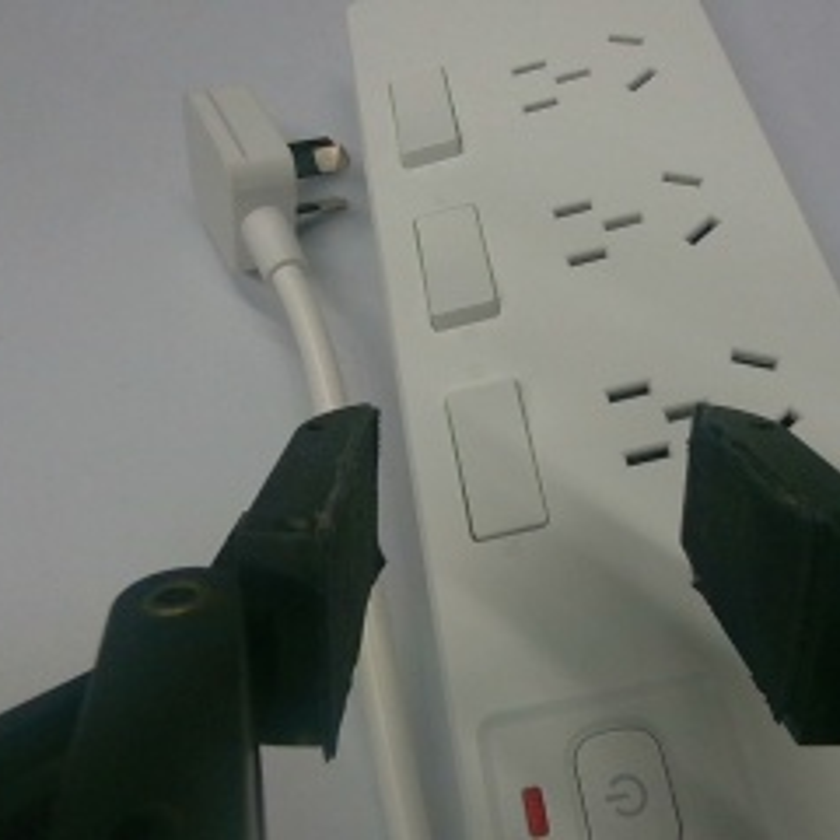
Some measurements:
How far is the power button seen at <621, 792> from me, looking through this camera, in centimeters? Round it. Looks like 11 centimeters.
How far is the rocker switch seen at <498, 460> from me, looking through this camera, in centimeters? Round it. Looks like 14 centimeters.
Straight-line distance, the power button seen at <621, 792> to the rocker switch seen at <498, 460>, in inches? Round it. About 2 inches.
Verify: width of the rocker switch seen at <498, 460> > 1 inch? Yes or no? no
